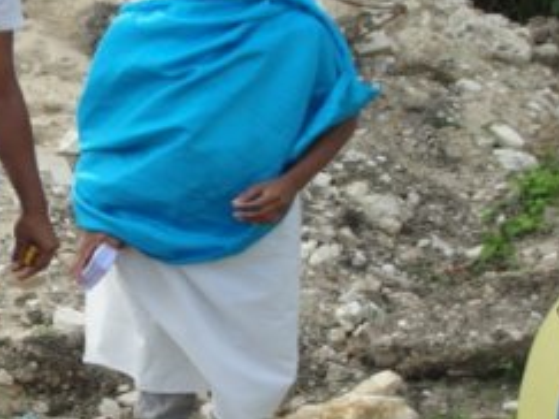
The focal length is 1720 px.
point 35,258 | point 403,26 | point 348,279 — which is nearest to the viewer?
point 35,258

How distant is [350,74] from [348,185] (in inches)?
79.5

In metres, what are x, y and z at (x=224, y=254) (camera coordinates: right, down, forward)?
(-0.13, 0.11, 4.15)

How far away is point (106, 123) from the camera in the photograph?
4247 millimetres

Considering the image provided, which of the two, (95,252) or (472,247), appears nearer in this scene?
(95,252)

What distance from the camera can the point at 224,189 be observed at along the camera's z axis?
4.12 metres

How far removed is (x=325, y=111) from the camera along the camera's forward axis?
13.6ft

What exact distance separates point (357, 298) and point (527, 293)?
53 cm

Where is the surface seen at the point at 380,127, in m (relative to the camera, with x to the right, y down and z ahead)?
(0.38, -0.31, 6.63)

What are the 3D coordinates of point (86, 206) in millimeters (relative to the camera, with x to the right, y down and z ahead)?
(-477, -8, 4240)

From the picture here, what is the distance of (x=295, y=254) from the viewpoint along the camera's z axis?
14.1ft

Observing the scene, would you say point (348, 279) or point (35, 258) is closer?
point (35, 258)

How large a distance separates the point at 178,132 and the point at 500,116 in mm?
2887

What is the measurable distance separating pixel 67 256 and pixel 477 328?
4.33ft

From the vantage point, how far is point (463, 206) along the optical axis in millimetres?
6254

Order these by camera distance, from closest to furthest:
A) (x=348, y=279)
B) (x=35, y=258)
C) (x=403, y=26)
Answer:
(x=35, y=258)
(x=348, y=279)
(x=403, y=26)

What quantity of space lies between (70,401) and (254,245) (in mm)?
1148

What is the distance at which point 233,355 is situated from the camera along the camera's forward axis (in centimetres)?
420

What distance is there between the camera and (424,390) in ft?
17.4

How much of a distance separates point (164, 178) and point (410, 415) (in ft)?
4.06

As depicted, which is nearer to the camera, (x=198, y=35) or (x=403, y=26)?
(x=198, y=35)

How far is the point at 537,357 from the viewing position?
11.0 ft

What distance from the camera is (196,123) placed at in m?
4.12
